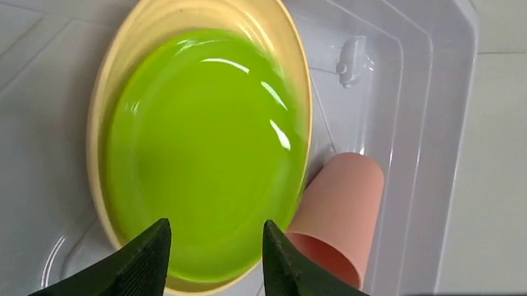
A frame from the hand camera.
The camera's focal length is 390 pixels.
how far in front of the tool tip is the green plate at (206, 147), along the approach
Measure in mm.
About 85 millimeters, forward only.

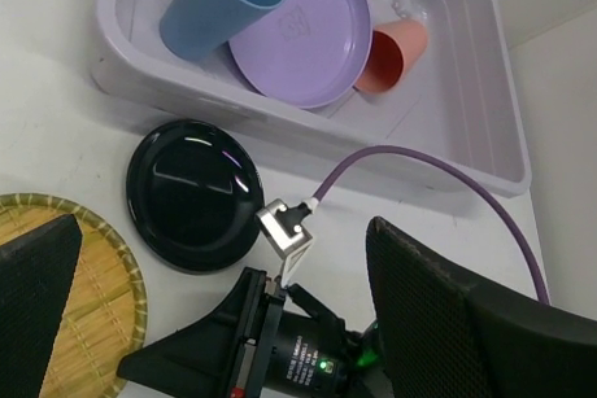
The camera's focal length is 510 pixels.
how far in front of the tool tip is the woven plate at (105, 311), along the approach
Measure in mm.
About 90 millimeters, forward only.

